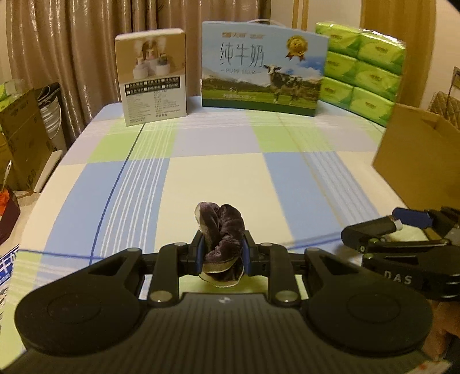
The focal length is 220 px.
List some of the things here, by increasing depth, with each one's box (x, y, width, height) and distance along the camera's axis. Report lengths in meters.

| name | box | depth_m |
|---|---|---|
| white and brown box | [115, 28, 72, 98] | 0.337 |
| blue milk carton box | [202, 22, 127, 94] | 0.404 |
| green tissue pack | [354, 61, 47, 41] | 0.405 |
| green tissue pack | [315, 22, 45, 36] | 0.411 |
| green tissue pack | [324, 51, 33, 33] | 0.464 |
| green tissue pack | [349, 87, 45, 39] | 0.472 |
| green tissue pack | [319, 77, 34, 32] | 0.519 |
| white bucket | [41, 98, 26, 56] | 0.890 |

